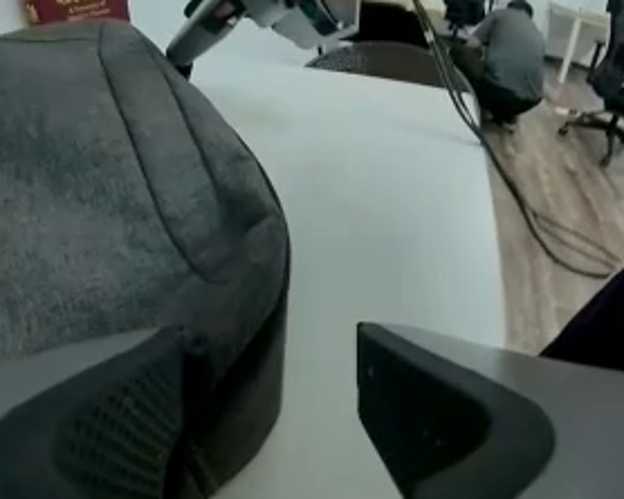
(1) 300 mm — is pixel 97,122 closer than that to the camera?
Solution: Yes
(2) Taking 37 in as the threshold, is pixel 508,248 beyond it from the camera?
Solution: Yes
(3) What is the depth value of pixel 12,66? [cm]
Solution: About 17.8 cm
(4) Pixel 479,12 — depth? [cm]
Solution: About 300.0 cm
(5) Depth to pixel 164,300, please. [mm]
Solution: About 143 mm
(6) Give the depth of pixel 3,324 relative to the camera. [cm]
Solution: About 12.4 cm
